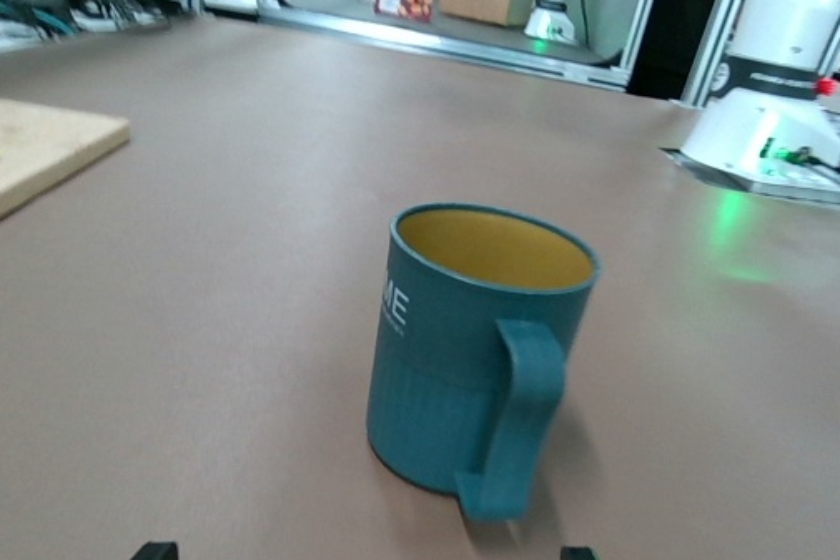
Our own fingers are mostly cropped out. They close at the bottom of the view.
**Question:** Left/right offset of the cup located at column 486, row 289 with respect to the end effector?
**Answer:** 3.4 centimetres right

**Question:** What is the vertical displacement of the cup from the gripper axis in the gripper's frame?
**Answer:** 6.5 centimetres up

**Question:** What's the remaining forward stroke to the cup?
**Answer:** 5.3 centimetres

